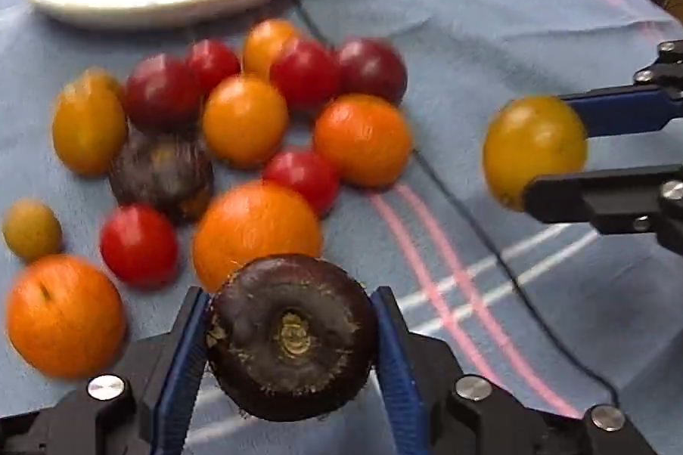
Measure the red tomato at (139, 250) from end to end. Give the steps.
Actual size ~ 3.1 cm
Endpoints: (139, 204), (139, 287)
Apparent size = 287 - 204 = 83 px
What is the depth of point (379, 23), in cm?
27.5
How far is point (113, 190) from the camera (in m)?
0.181
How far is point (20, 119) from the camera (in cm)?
22.7
